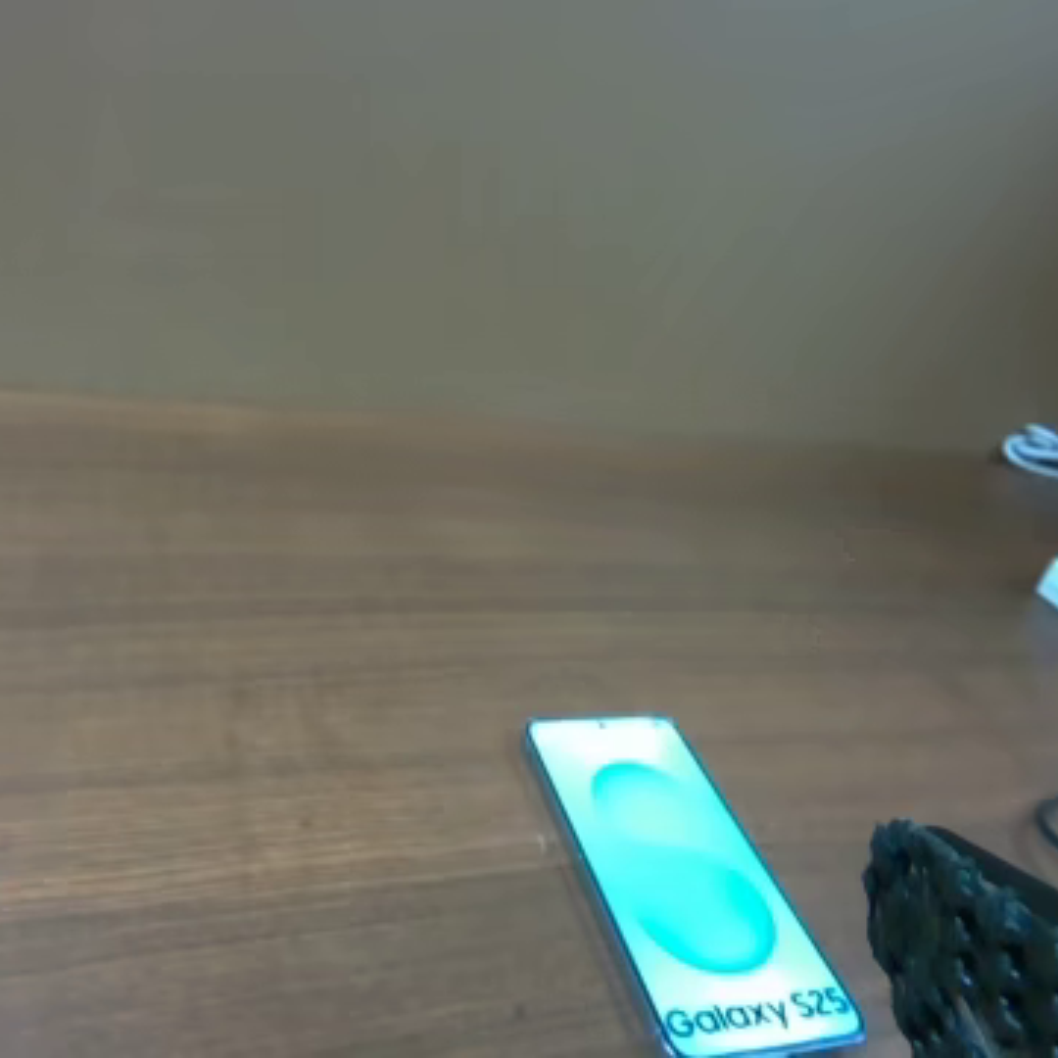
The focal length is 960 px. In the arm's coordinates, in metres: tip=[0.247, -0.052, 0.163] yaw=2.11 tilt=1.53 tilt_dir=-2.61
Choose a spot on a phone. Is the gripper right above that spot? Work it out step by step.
Phone: pixel (742, 985)
Spot straight below the gripper: below the picture
Error right in the picture ~ 0.129 m
Error up in the picture ~ 0.128 m
Picture right, in the arm's axes = (cos(yaw), sin(yaw)) = (cos(2.11), sin(2.11)) = (-0.513, 0.858)
Picture up, in the arm's axes = (-sin(yaw), cos(yaw)) = (-0.858, -0.513)
Move = error right * picture right + error up * picture up = 0.129 * (-0.513, 0.858) + 0.128 * (-0.858, -0.513) = (-0.176, 0.045) m
Target = tip + move = (0.247, -0.052) + (-0.176, 0.045) = (0.071, -0.007) m
Length of the move = sqrt((-0.176)**2 + 0.045**2) = 0.182 m
Lined up (within 0.02 m)? 0.182 >= 0.02, so no
